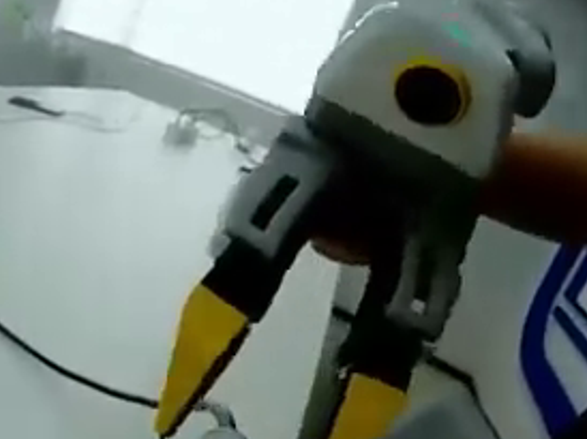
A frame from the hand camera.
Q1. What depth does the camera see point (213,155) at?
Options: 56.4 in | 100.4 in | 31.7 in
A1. 56.4 in

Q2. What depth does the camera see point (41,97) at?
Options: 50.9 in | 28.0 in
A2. 50.9 in

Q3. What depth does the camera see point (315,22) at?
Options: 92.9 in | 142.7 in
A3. 92.9 in

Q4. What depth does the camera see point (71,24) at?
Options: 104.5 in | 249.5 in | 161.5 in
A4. 104.5 in

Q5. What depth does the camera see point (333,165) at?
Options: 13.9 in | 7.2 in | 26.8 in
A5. 7.2 in

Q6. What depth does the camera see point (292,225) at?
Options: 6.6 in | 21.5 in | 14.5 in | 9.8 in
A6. 6.6 in

